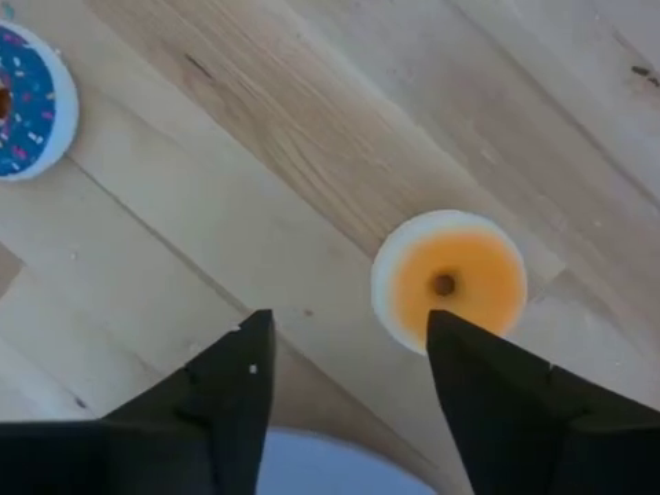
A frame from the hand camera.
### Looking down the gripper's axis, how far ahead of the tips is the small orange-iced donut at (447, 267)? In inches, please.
1.3 in.

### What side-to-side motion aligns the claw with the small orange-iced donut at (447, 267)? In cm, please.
3.3 cm to the right.

